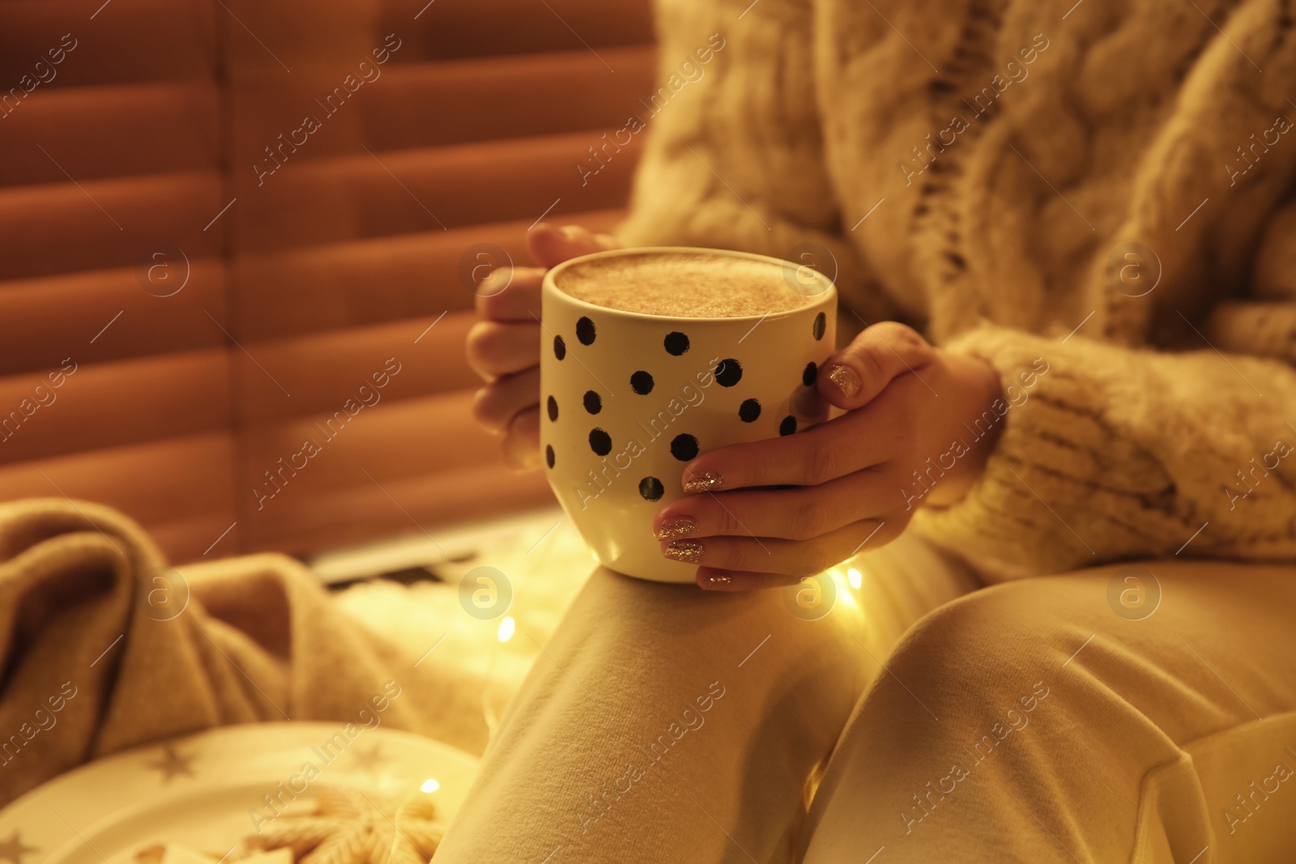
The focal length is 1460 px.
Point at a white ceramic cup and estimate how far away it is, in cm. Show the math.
Position in the image: (667, 401)
Opposite edges: (554, 486), (829, 278)
Size in the image = √((829 − 554)² + (486 − 278)²) = 345 px
Actual size ≈ 11.0 cm
Distance from the camera = focal length × actual size ÷ size in the image = 1460 × 11.0 ÷ 345 = 46.6 cm
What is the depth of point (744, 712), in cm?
50.1
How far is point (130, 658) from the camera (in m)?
0.634
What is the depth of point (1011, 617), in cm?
49.8
